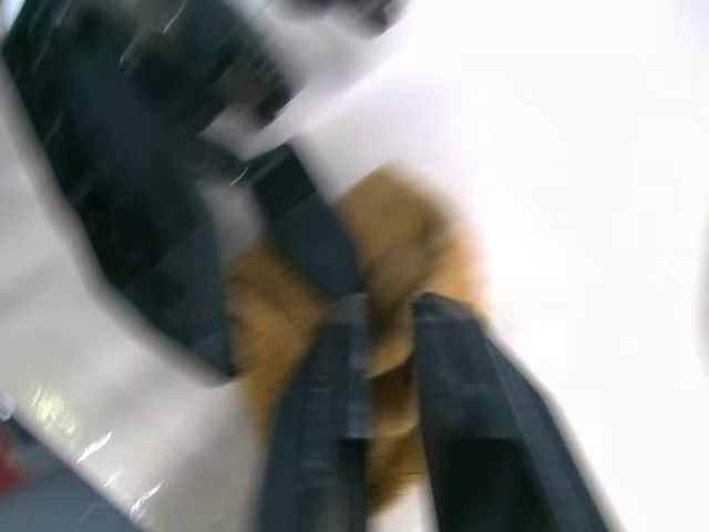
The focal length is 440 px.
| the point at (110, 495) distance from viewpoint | 13.3 cm |
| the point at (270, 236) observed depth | 15.0 cm |
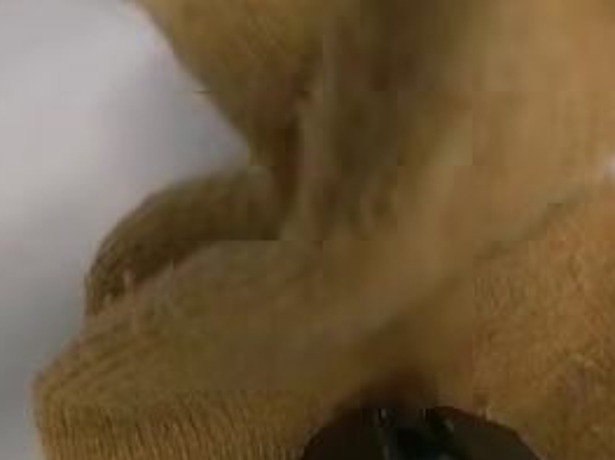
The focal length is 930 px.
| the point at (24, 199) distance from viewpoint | 11.8 cm |
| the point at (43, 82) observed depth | 12.7 cm |
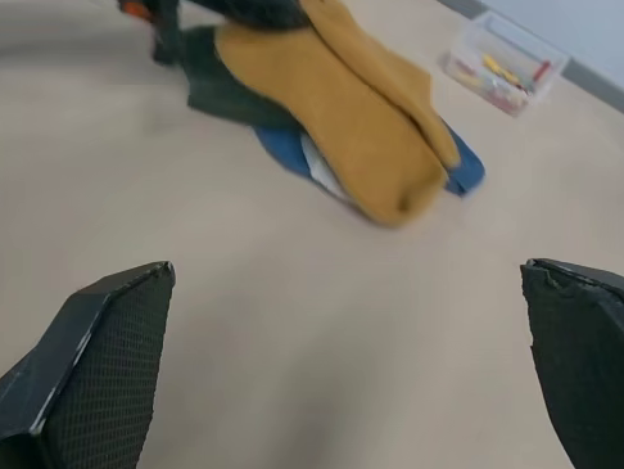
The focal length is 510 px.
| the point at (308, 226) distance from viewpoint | 28.6 cm |
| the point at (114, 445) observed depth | 7.0 cm |
